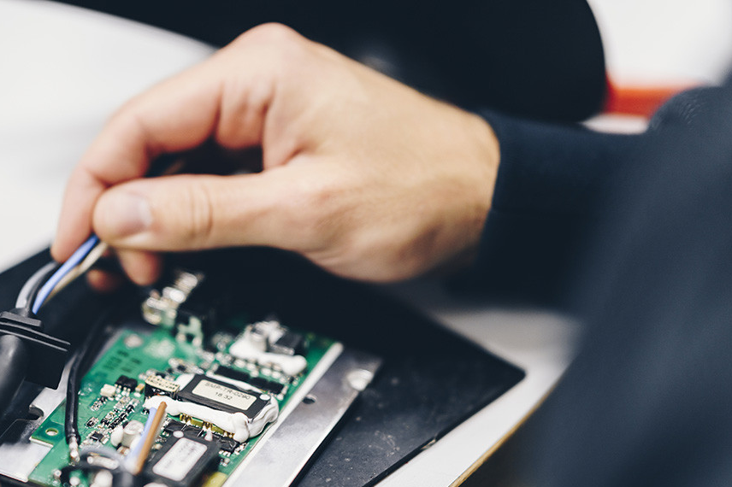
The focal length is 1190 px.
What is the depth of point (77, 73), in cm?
51.1
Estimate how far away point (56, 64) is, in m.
0.51
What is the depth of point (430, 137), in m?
0.39
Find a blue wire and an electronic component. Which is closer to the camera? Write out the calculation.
Blue wire: at (63, 272), depth ≈ 37.1 cm
Electronic component: at (193, 416), depth ≈ 33.1 cm
Comparison: 33.1 < 37.1
Closer: electronic component
